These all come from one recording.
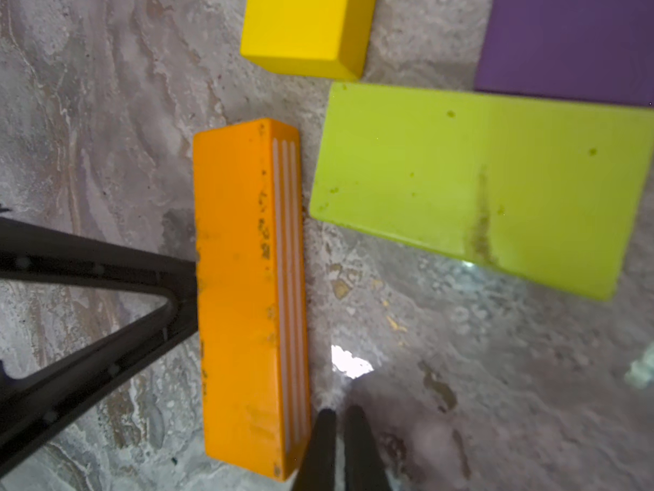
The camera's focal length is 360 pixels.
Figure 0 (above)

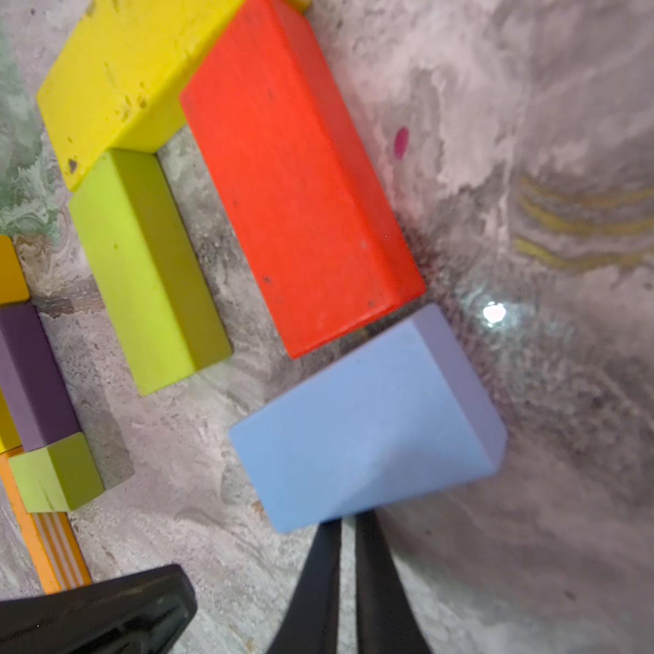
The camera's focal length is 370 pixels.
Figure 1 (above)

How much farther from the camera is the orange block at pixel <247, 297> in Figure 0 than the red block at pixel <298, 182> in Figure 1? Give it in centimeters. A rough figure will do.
3 centimeters.
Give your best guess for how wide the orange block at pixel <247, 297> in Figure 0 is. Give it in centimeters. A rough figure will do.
3 centimeters.
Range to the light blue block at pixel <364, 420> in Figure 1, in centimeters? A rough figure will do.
7 centimeters.
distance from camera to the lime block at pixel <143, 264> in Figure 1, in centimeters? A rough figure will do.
10 centimeters.
